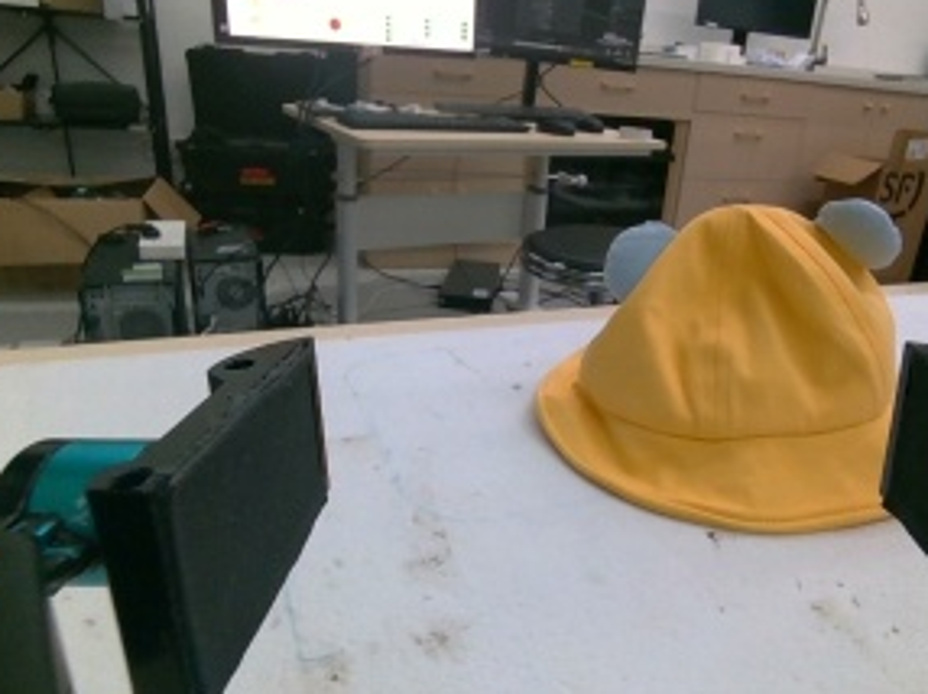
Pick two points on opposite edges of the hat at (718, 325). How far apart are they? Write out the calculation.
Physical span ≈ 15.2 cm
Endpoints: (715, 209), (724, 527)
Span in pixels = sqrt((724 - 715)^2 + (527 - 209)^2) = 318 px
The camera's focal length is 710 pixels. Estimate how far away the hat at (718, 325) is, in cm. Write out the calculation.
Distance from the camera = focal length * physical span / span in pixels = 710 * 15.2 / 318 = 33.9 cm
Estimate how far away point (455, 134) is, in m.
1.530
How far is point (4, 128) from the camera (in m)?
2.551
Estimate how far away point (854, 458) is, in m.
0.318
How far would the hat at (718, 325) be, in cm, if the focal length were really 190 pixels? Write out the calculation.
Distance from the camera = focal length * physical span / span in pixels = 190 * 15.2 / 318 = 9.1 cm
